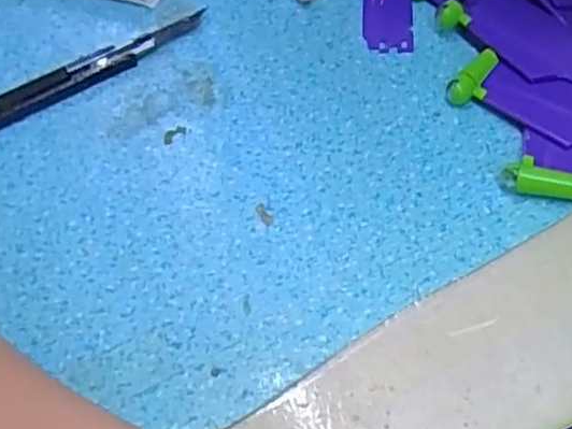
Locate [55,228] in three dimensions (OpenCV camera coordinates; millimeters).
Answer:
(-97, 6, 307)

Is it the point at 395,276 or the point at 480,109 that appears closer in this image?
the point at 395,276

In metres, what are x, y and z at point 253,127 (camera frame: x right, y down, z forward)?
(-0.015, -0.041, 0.324)

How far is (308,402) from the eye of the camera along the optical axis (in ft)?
0.823

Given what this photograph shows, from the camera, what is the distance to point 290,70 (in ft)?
1.107

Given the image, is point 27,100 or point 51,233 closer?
point 51,233

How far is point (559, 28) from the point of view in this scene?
0.311m

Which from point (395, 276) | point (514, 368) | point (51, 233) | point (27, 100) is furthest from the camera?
point (27, 100)

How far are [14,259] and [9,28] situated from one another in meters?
0.148

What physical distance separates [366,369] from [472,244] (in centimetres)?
6.8

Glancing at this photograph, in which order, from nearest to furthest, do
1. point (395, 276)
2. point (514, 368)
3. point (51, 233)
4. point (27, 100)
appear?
point (514, 368), point (395, 276), point (51, 233), point (27, 100)

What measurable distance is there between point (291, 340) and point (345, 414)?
3.5 cm

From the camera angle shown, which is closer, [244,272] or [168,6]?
[244,272]

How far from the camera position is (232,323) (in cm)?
27.1

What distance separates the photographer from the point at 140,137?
329mm

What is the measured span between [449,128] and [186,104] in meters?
0.126

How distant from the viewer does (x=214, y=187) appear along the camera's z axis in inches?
12.08

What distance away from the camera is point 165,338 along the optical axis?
273mm

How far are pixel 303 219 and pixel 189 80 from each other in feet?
0.333

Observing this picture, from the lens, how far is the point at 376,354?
257 millimetres

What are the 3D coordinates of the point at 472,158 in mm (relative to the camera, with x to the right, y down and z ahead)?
(84, -25, 297)

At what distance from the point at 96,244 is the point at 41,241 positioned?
0.024 meters

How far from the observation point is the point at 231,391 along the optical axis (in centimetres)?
25.6
